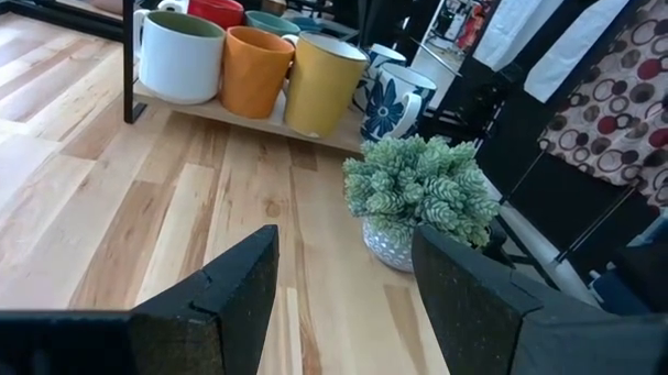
Which side of the orange mug at 258,54 do I put my fingers on to slide it closer to the gripper, left or right, in the camera view? Return JSON. -> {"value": "left"}
Taking rightward in the camera view as positive, is the sideways position of the blue-flowered mug at 402,92 minus that of the gripper positive or negative? Return JSON. -> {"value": "positive"}
